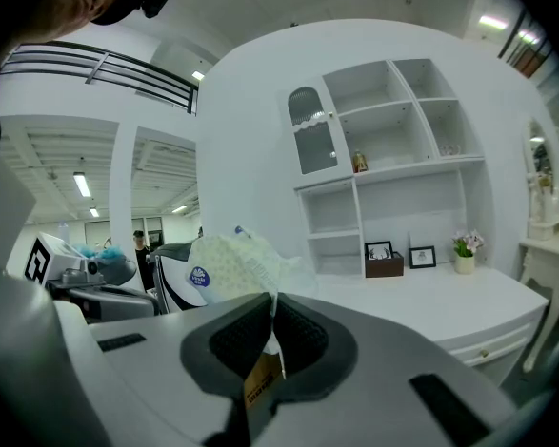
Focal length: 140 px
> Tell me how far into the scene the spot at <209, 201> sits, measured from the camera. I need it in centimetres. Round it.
Roughly 151 centimetres from the viewpoint.
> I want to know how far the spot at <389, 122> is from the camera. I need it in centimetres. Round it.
Roughly 60 centimetres from the viewpoint.
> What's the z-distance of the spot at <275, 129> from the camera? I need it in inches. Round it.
That's 41 inches.
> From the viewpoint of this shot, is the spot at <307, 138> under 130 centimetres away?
yes
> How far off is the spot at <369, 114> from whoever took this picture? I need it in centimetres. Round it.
The depth is 56 centimetres.
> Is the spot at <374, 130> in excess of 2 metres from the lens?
no
